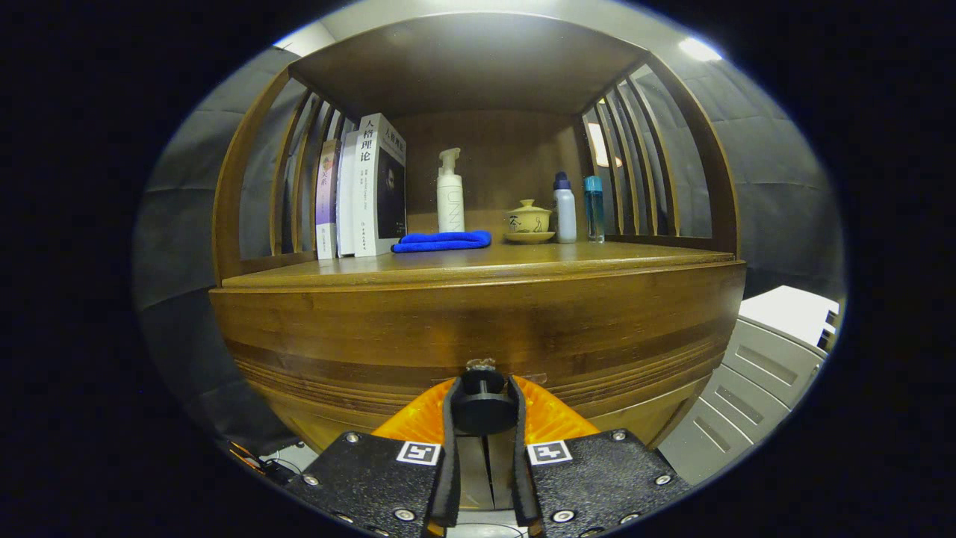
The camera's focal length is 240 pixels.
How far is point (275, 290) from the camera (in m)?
0.130
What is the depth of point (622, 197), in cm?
37.3
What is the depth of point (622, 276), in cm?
13.1
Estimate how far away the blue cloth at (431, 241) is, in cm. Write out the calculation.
Real size ≈ 13.7 cm
Edge pixels: (397, 244), (491, 238)
Size in pixels = √((491 − 397)² + (244 − 238)²) = 94 px
Depth = focal length × real size / size in pixels = 240 × 13.7 / 94 = 35.0 cm
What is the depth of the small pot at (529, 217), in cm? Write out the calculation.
Real size ≈ 6.8 cm
Edge pixels: (507, 215), (549, 215)
Size in pixels = 549 − 507 = 42 px
Depth = focal length × real size / size in pixels = 240 × 6.8 / 42 = 38.9 cm
